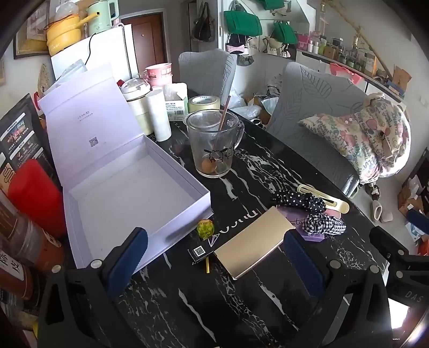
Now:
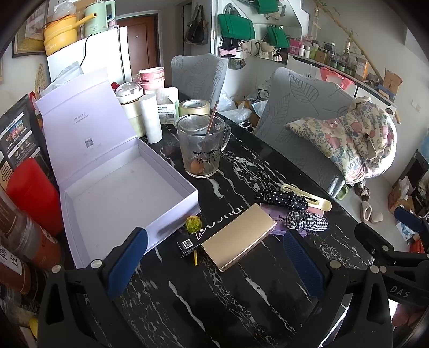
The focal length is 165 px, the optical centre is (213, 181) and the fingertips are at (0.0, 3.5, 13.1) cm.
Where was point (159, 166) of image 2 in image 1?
[168, 165]
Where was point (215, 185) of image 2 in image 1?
[229, 186]
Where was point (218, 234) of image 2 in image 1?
[232, 240]
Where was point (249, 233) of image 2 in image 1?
[266, 239]
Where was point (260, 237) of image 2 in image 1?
[278, 243]
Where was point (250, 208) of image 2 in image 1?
[268, 212]
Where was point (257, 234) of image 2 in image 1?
[274, 240]
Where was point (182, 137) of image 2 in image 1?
[193, 134]
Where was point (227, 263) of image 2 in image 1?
[243, 272]
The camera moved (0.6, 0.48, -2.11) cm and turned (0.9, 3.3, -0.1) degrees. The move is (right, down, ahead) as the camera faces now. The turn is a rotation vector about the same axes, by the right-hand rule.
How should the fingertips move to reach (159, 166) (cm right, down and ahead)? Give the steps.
Same point in image 1: (168, 165)
Lens distortion: small
Without the rotation = (168, 165) rotated by (-0.9, -3.3, 0.1) degrees = (158, 167)
Disparity in x = 158 - 159 = -1 px, too small to triangulate
Depth by eye ≈ 31.6 cm
Right of the camera ≈ -10.9 cm
Down from the camera ≈ -3.0 cm
Offset = (right, down, depth) - fingertips = (-10.9, -3.0, 31.6) - (0.0, 3.5, 13.1) = (-10.9, -6.5, 18.5) cm
Would the fingertips close on that exact spot? no
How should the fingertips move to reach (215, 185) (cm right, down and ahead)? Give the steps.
Same point in image 1: (229, 186)
Lens distortion: small
Without the rotation = (229, 186) rotated by (-0.9, -3.3, 0.1) degrees = (219, 189)
Disparity in x = 219 - 215 = 4 px, too small to triangulate
Depth by eye ≈ 32.8 cm
Right of the camera = (x - centre x) · depth / focal length = (215 - 213) · 32.8 / 165 = 0.4 cm
Down from the camera = (y - centre y) · depth / focal length = (185 - 181) · 32.8 / 165 = 0.8 cm
Offset = (right, down, depth) - fingertips = (0.4, 0.8, 32.8) - (0.0, 3.5, 13.1) = (0.4, -2.7, 19.7) cm
Would the fingertips close on that exact spot? no
